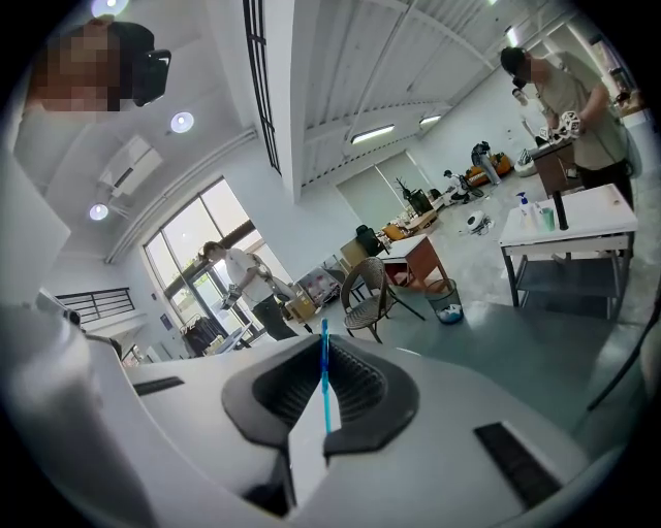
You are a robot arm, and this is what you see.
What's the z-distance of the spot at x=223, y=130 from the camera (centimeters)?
280.0
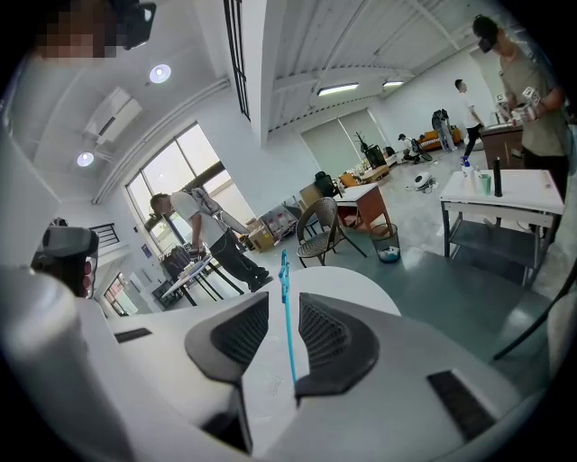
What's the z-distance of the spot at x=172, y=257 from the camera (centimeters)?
337.7
